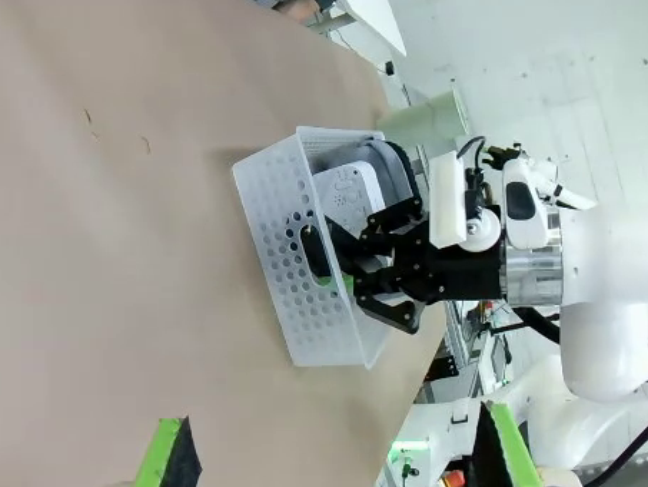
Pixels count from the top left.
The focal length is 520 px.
Point x=185, y=287 or point x=471, y=341, farther from camera?

point x=471, y=341

Need to know how much deeper point x=156, y=406 is than point x=25, y=347. I need it in cm. Leave out the unit.

7.4

Is point x=351, y=401 located more distant from the camera compared to point x=324, y=68? (Y/N)

N

Give me the range from the camera to point x=537, y=211. I need it in cm. Leave out the unit.

40.0

Point x=351, y=401 is how far from point x=25, y=347? I need it in cm. Leave out the unit.

39.9

